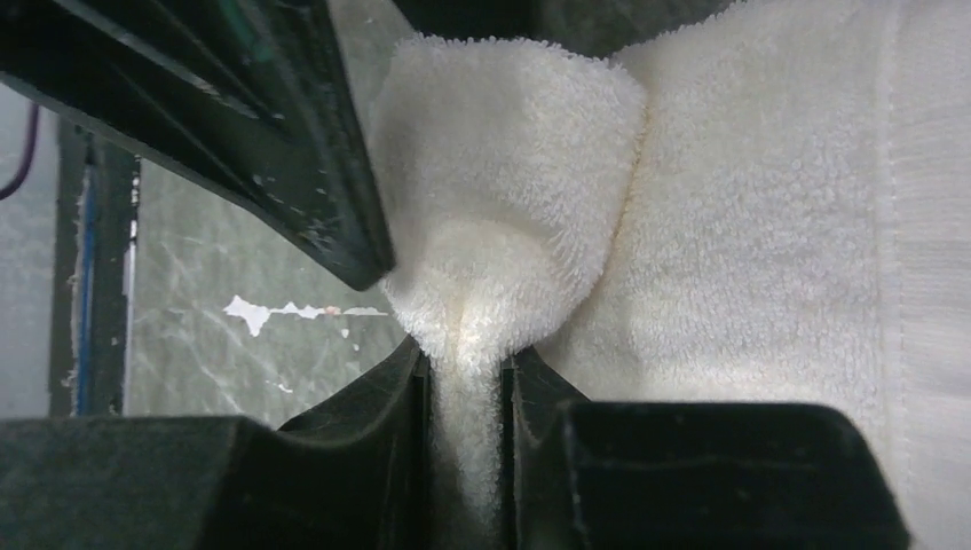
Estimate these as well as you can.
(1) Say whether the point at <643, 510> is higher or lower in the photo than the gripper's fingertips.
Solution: Lower
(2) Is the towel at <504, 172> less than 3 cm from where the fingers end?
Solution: No
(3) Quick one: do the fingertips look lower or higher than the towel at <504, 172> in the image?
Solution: Lower
